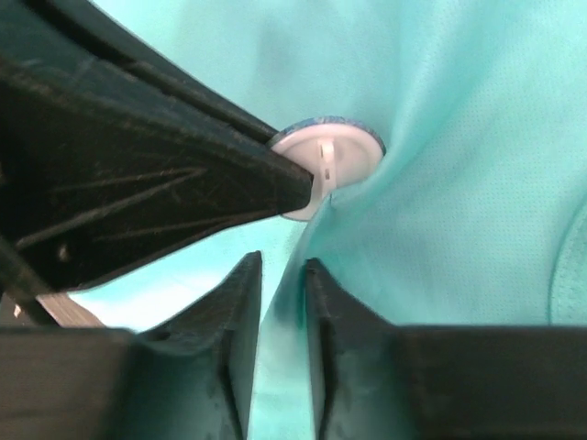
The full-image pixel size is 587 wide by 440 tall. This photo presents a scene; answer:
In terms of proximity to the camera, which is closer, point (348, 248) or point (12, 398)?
point (12, 398)

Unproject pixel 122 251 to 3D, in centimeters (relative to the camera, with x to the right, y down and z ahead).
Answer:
(-5.0, 0.9, 11.4)

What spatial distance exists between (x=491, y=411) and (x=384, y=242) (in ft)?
0.44

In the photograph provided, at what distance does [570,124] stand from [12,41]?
0.516 feet

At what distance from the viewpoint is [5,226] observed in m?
0.09

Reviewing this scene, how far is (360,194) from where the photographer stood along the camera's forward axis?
0.16 metres

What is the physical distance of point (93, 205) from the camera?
9.9 centimetres

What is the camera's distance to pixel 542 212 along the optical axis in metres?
0.14

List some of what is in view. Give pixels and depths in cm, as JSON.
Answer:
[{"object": "brooch", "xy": [333, 160], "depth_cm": 12.0}]

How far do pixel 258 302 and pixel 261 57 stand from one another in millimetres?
112

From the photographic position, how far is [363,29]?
0.16 m

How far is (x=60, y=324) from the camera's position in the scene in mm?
259

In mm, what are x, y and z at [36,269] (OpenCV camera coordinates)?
(-64, 12, 97)

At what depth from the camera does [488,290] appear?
149 mm

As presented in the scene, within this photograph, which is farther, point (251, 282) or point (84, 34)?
point (251, 282)

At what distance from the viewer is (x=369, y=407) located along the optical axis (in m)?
0.05

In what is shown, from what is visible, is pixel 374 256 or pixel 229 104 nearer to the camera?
pixel 229 104

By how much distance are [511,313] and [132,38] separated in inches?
6.01
